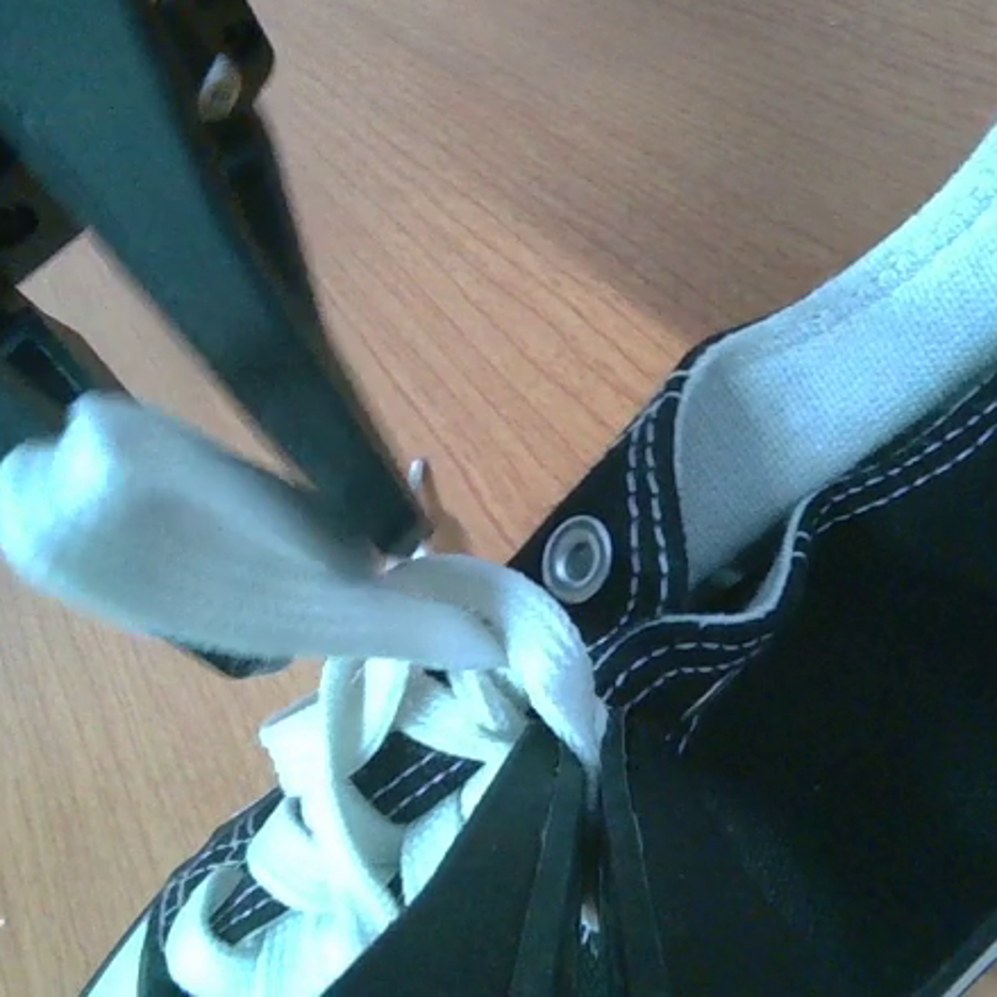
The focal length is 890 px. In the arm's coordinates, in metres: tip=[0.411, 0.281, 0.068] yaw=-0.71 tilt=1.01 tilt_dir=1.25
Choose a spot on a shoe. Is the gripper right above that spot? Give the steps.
Shoe: at (925, 589)
Going straight down, the gripper lands at: (776, 802)
Error right in the picture ~ 0.034 m
Error up in the picture ~ 0.020 m
Picture right, in the arm's axes = (cos(yaw), sin(yaw)) = (cos(-0.71), sin(-0.71)) = (0.758, -0.652)
Picture up, in the arm's axes = (-sin(yaw), cos(yaw)) = (0.652, 0.758)
Move = error right * picture right + error up * picture up = 0.034 * (0.758, -0.652) + 0.020 * (0.652, 0.758) = (0.039, -0.007) m
Target = tip + move = (0.411, 0.281) + (0.039, -0.007) = (0.450, 0.274) m
Distance to move = sqrt(0.039**2 + (-0.007)**2) = 0.040 m
Lined up (within 0.02 m)? 0.040 >= 0.02, so no
